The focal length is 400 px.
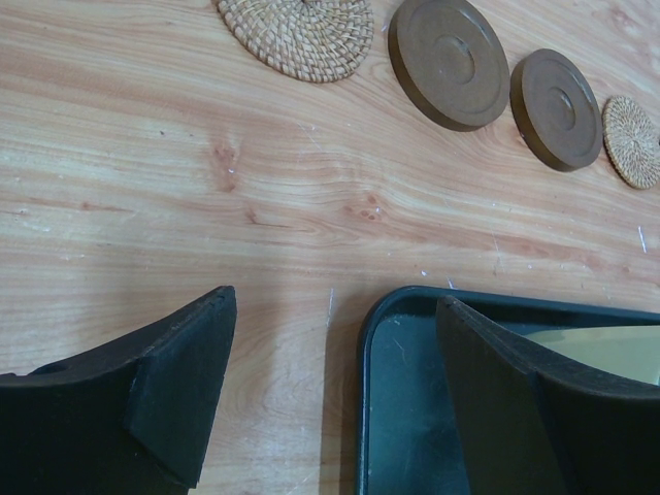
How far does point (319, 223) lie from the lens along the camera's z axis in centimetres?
23.3

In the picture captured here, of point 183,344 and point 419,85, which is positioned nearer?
point 183,344

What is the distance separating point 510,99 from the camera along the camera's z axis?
13.05 inches

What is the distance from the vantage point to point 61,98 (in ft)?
0.602

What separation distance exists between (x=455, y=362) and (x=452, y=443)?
0.155 meters

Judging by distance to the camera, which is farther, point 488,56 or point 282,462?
point 488,56

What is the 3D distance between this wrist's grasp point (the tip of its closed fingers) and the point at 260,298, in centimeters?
7.2

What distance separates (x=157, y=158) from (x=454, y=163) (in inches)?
7.78

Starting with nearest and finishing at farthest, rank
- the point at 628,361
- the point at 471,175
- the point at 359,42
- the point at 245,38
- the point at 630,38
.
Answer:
the point at 628,361 < the point at 245,38 < the point at 359,42 < the point at 471,175 < the point at 630,38

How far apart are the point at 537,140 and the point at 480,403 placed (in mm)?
287

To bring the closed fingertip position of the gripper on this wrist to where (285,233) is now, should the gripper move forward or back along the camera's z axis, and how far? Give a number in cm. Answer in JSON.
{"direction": "forward", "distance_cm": 7.3}

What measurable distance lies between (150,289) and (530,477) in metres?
0.168

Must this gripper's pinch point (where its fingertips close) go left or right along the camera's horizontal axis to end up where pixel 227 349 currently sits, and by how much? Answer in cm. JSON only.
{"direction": "left", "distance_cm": 3.7}

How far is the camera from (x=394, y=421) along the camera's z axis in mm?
232

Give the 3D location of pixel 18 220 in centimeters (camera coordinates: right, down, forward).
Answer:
(-13.5, -1.3, 16.8)

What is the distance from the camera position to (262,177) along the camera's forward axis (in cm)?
22.2

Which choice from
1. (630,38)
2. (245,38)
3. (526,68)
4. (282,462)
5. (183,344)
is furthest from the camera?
(630,38)

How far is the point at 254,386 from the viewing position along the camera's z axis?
201mm

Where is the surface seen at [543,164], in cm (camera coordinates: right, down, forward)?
(17.6, -7.3, 33.9)

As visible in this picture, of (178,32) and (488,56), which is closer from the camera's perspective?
(178,32)

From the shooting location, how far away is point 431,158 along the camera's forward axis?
281mm

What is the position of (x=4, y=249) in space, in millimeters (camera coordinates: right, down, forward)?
(-138, -1, 165)

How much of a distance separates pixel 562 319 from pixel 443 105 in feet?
0.588

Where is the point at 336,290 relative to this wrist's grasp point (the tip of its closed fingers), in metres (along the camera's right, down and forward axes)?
(0.001, 0.004, 0.082)

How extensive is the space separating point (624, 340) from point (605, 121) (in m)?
0.286

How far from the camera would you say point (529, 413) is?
0.250 feet

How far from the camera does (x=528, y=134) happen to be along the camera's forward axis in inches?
12.87
